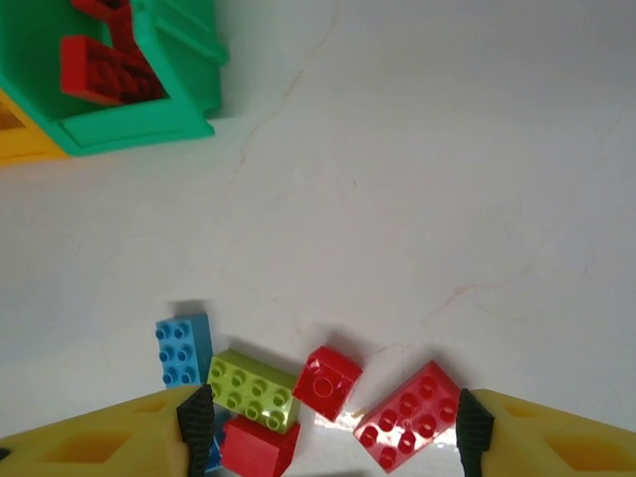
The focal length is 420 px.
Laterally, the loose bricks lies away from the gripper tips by 41 millimeters to the right.
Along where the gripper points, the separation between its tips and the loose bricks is 105 millimeters.
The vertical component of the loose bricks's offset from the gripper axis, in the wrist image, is 117 millimeters down.
